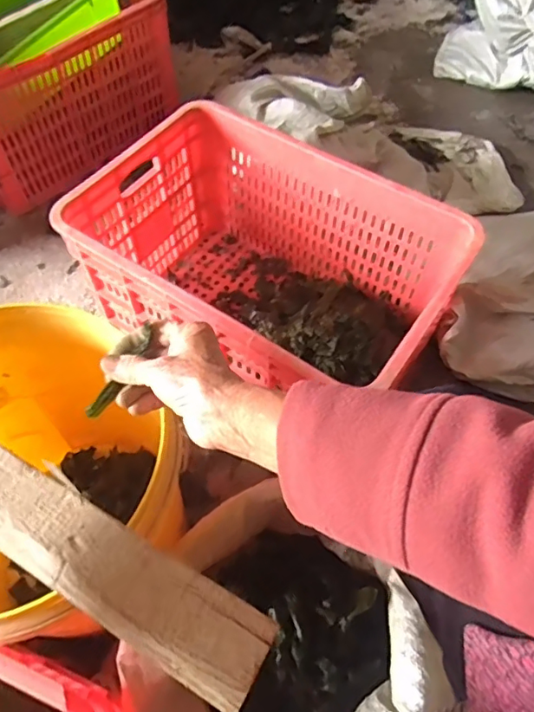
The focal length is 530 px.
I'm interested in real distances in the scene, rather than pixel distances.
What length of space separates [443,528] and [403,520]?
22mm

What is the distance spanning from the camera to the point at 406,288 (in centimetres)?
95.1

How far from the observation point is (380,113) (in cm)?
144.8

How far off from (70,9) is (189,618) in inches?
47.12

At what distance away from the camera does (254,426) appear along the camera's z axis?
365mm

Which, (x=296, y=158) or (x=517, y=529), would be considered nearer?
(x=517, y=529)

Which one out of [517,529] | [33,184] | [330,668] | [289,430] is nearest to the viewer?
[517,529]

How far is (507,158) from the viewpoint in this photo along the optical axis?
1377mm

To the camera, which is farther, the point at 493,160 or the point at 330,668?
the point at 493,160

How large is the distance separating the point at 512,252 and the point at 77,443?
2.938ft

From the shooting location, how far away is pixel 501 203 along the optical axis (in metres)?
1.198

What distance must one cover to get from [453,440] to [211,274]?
0.848m

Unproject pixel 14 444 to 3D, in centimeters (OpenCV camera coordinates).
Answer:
(-35.6, 12.5, 75.3)

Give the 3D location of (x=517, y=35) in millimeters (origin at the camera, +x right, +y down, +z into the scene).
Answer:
(676, -865, 1437)

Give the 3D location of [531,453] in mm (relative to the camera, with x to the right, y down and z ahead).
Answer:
(142, 52, 287)

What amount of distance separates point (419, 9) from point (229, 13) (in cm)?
70.0

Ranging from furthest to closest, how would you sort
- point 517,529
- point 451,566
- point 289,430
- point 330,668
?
point 330,668 > point 289,430 > point 451,566 > point 517,529

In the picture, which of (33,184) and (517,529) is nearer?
(517,529)

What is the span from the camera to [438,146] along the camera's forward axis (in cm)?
136.6

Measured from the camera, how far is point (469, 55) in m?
1.606

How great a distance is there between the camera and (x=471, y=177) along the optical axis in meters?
1.294

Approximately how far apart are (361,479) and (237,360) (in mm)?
463

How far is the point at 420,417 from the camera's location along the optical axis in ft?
1.044
